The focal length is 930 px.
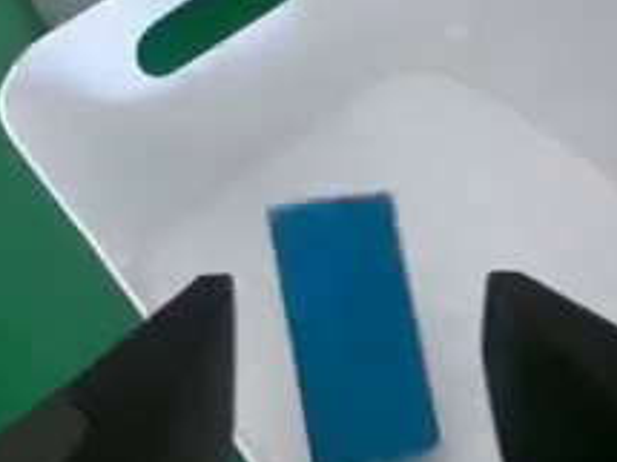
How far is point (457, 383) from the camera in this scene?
0.23 metres

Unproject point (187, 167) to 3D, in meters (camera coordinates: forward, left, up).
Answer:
(0.267, 0.035, 0.019)

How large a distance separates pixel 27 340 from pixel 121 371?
204 millimetres

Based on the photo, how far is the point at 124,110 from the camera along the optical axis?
23.9 cm

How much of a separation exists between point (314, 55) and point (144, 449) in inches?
8.46

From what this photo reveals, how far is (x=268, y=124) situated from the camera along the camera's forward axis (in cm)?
27.6

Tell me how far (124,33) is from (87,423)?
17.6 cm

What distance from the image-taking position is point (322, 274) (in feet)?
0.70

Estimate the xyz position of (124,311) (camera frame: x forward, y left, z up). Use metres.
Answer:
(0.270, 0.054, -0.023)

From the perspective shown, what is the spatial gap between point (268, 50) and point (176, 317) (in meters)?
0.18

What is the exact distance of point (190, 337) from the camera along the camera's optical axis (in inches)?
3.38

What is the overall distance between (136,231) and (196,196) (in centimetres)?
2.2

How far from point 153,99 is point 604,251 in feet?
0.41

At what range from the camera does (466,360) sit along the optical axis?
23.7 cm

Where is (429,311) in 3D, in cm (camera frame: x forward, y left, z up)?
(24.7, -3.1, -2.0)

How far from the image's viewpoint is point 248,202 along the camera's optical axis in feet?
0.92

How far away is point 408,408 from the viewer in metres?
0.20

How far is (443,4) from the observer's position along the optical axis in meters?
0.27
